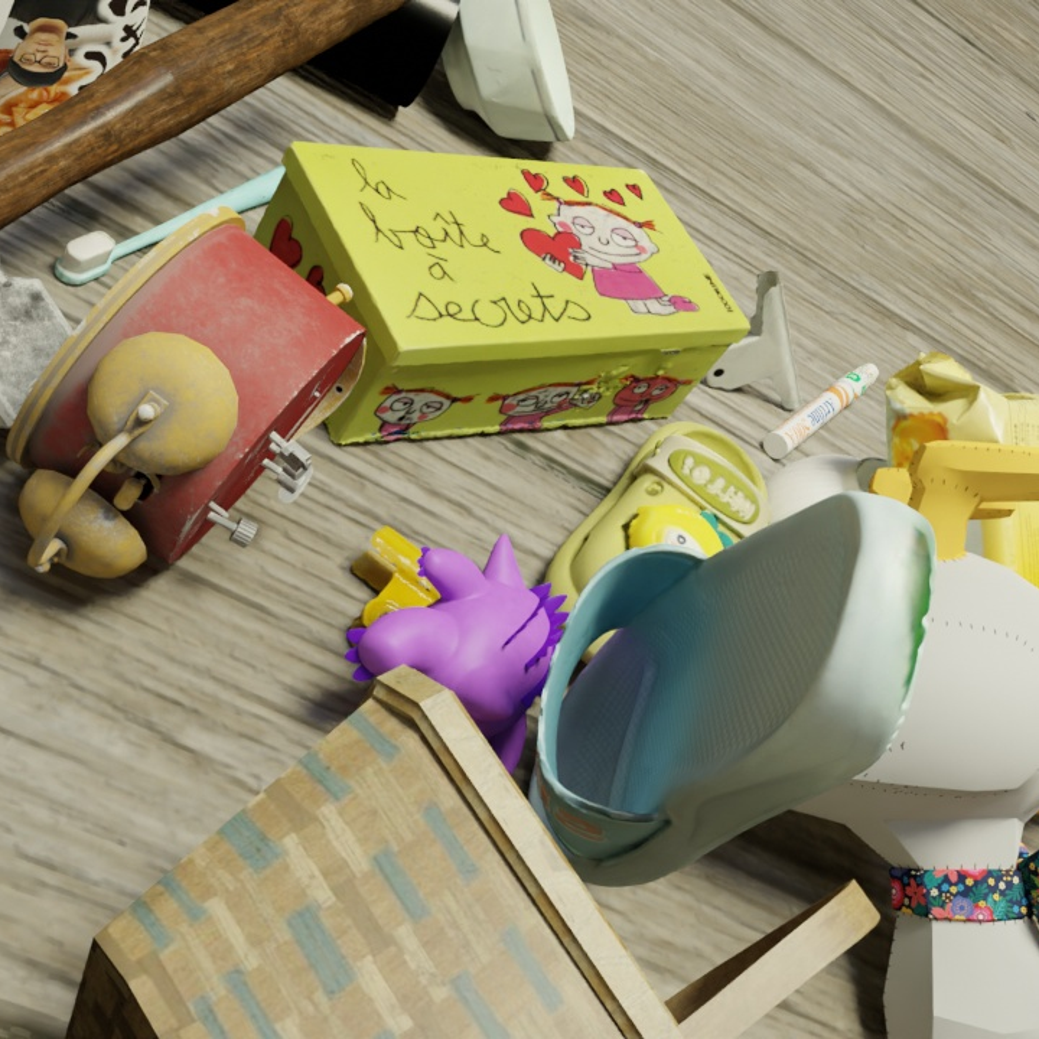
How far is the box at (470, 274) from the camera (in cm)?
65.1
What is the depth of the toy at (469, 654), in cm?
50.7
